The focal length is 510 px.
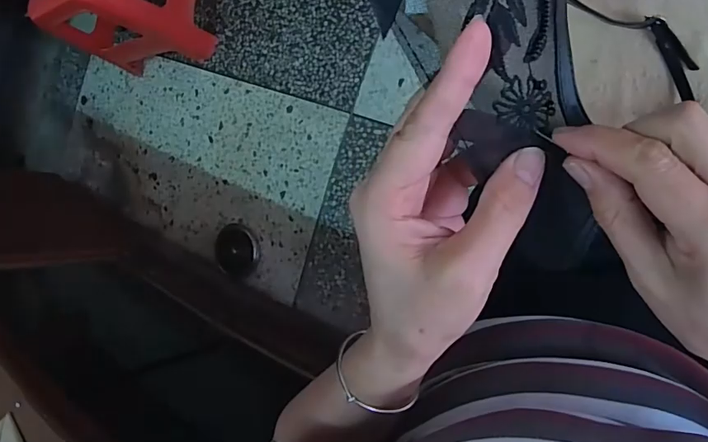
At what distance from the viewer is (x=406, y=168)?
0.616ft

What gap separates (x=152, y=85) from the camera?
1465 millimetres

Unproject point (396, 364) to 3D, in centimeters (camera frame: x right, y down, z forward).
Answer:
(1.9, 6.8, 23.5)

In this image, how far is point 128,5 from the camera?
1104 millimetres

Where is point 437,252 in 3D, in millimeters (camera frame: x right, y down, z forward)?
(33, 13, 199)

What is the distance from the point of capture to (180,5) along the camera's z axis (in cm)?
122.5

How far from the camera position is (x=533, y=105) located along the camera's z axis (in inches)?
7.48

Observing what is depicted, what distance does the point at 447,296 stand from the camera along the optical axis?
0.19 meters

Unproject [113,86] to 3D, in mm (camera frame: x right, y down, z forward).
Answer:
(-837, -427, 1548)

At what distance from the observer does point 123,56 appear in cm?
139.2

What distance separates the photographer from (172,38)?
126.8 centimetres

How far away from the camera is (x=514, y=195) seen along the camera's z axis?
19.2 cm
